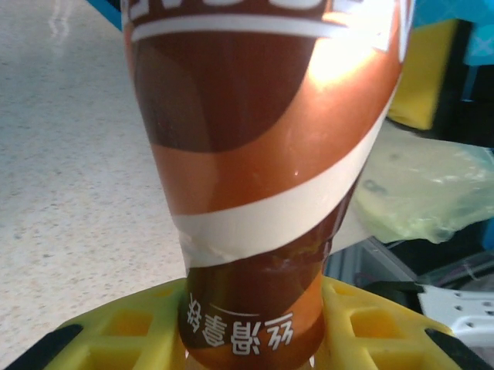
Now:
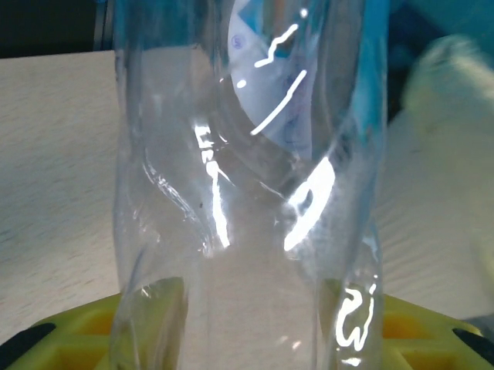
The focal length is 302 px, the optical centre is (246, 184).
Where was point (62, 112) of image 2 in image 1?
out of view
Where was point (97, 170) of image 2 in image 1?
out of view
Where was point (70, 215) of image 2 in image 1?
out of view
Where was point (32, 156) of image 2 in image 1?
out of view
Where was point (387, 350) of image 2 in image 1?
on the gripper
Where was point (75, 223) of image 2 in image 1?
out of view
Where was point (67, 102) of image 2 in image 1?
out of view
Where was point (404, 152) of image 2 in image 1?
hidden
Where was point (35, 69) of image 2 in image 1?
out of view
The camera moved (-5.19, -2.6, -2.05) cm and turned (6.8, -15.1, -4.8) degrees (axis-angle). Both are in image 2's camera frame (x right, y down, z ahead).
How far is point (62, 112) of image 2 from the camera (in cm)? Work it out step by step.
Match in image 1: out of view, so can't triangulate
Depth by eye: about 41.2 cm
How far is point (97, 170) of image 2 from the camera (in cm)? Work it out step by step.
Match in image 1: out of view, so can't triangulate
Depth by eye: about 38.4 cm
